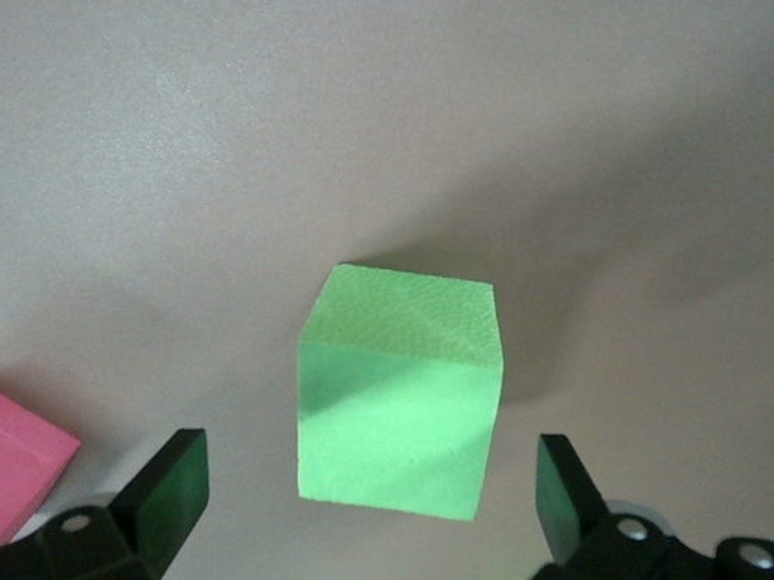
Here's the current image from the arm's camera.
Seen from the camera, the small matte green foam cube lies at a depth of 16.1 cm.
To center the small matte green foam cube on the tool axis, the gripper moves 0.8 cm to the right and 3.4 cm up.
